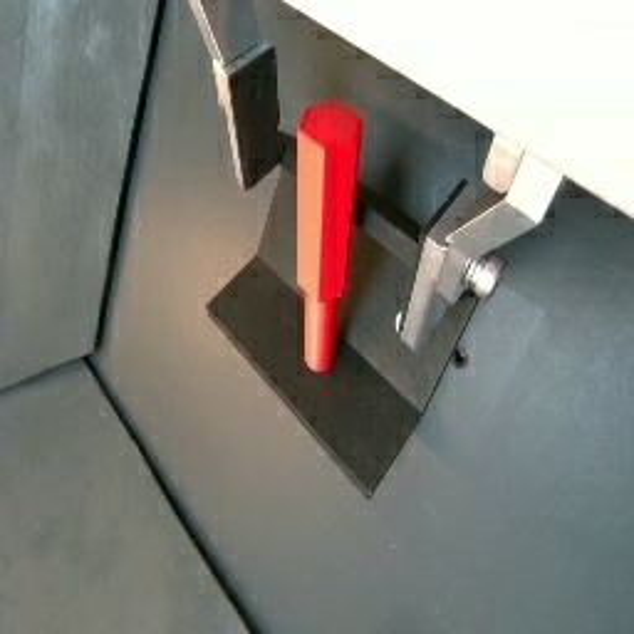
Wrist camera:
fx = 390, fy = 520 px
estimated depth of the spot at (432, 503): 193 mm.
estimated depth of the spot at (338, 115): 127 mm.
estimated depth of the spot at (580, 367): 154 mm.
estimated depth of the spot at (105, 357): 359 mm.
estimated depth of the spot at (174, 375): 302 mm.
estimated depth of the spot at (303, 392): 193 mm.
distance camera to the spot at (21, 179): 300 mm.
